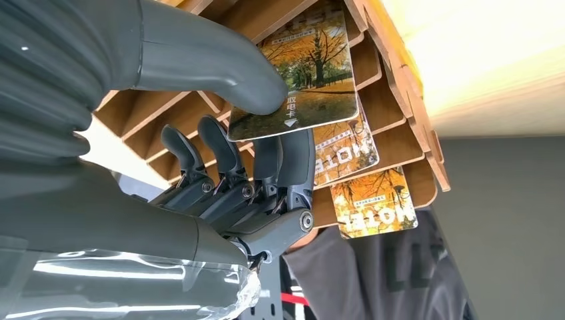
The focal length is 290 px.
The distance between the lens and the surface at column 365, row 140 is 7 inches.
